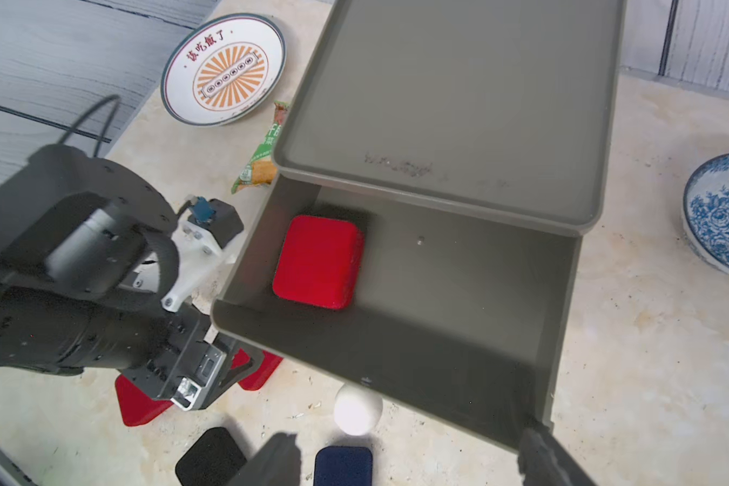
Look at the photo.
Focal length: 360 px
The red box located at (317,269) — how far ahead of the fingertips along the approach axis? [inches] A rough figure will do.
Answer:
about 6 in
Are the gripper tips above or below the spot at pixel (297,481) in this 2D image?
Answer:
above
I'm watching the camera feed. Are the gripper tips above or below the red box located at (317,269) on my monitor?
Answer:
below
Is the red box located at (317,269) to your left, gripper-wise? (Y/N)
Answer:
Y
